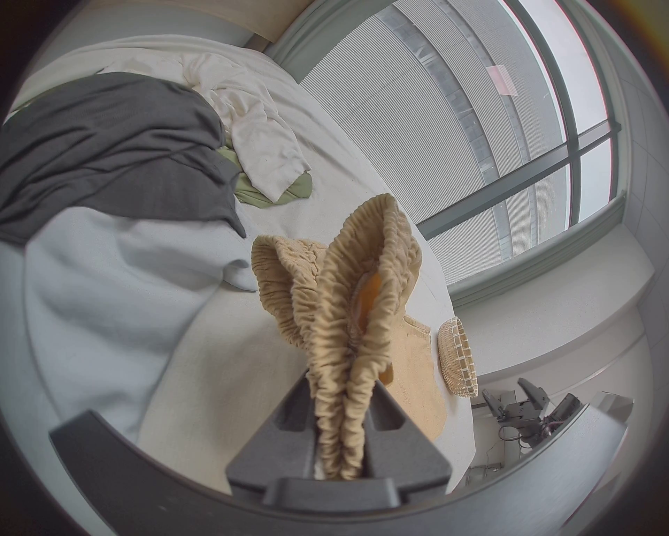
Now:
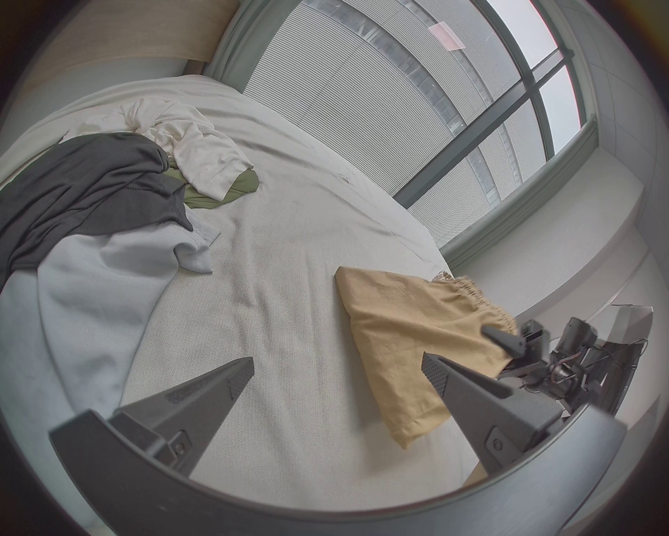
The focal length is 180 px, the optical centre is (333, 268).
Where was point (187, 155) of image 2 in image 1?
[248, 137]
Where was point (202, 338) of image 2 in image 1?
[239, 373]
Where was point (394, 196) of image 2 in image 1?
[417, 226]
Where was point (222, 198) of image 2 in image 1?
[276, 199]
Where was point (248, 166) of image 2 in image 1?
[305, 168]
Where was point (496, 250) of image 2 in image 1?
[496, 302]
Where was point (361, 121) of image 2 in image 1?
[405, 145]
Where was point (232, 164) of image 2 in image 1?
[292, 162]
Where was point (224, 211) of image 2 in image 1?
[275, 215]
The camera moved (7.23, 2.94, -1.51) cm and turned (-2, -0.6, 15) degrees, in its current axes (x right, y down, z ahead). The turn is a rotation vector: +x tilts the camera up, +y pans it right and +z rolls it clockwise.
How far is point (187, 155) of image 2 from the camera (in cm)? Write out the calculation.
In image 1: (248, 137)
Lens distortion: too large to triangulate
Depth by eye ~ 19.6 cm
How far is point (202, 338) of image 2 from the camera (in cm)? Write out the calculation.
In image 1: (239, 373)
Lens distortion: too large to triangulate
Depth by eye ~ 13.9 cm
